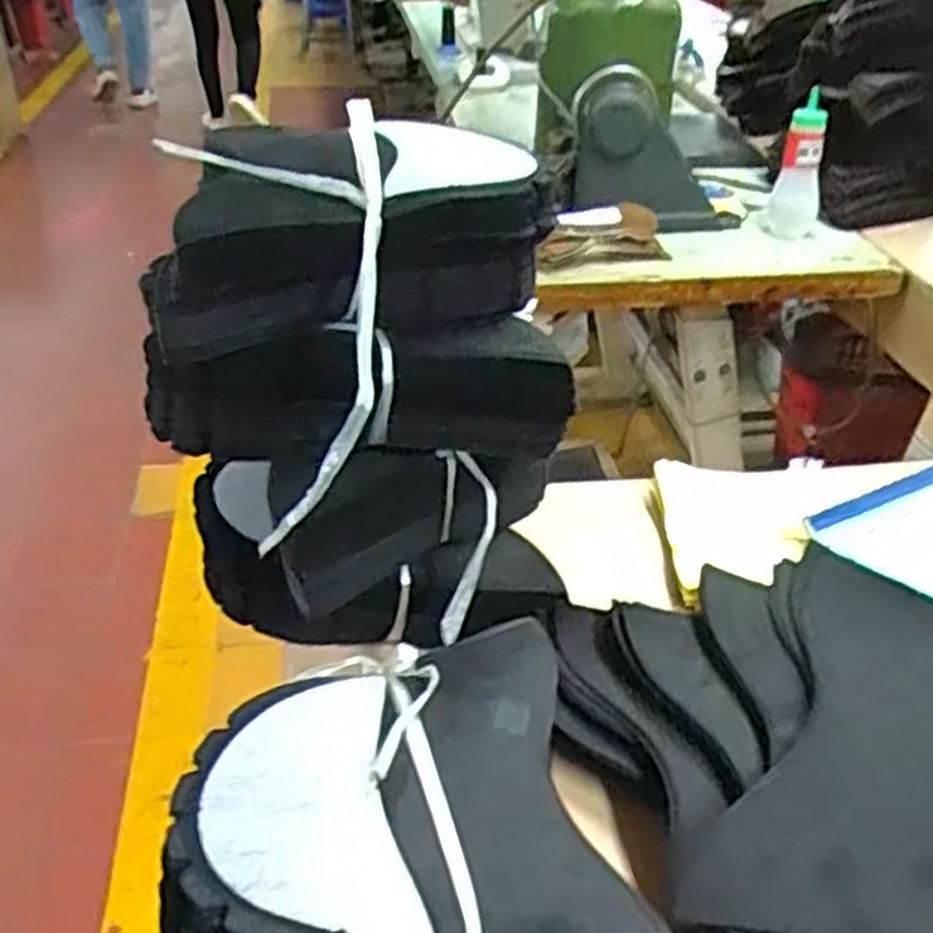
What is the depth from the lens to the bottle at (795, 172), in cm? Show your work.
Opposite edges: (818, 88), (769, 234)
True size across the line of sight: about 22.1 cm
Apparent size = sqrt((818 - 769)^2 + (234 - 88)^2) = 154 px
Focal length: about 970 px
Distance = focal length * true size / apparent size = 970 * 22.1 / 154 = 139.2 cm
